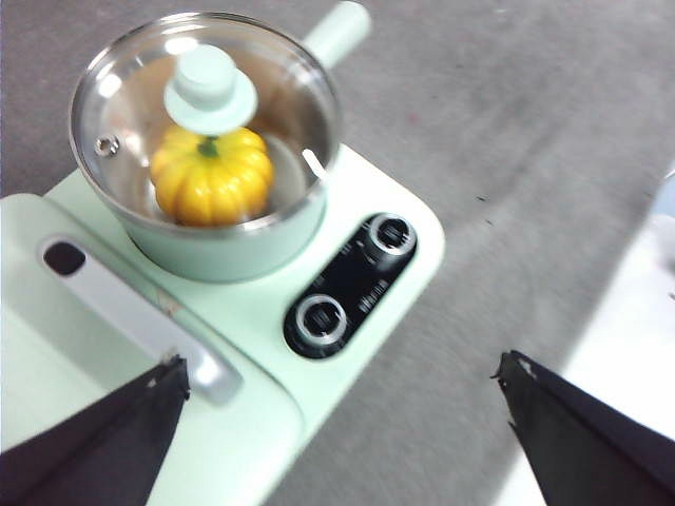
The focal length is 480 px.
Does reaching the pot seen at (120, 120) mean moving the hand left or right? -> left
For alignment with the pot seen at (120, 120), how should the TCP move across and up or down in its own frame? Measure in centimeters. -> 14.5cm to the left; 4.3cm up
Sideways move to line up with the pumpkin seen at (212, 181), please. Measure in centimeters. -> 8.4cm to the left
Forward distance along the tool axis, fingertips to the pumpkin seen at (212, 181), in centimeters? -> 18.9cm
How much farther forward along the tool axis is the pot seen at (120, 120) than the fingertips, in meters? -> 0.214m
